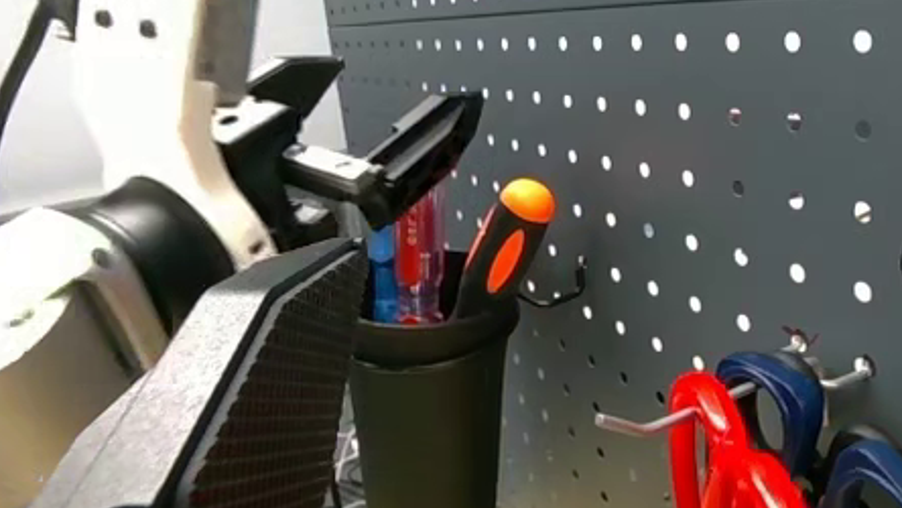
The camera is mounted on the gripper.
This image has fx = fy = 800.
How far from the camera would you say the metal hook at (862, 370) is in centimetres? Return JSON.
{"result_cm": 22.8}
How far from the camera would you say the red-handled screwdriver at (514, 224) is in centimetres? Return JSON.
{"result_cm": 32.1}
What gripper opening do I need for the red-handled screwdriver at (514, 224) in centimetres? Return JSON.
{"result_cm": 2.4}
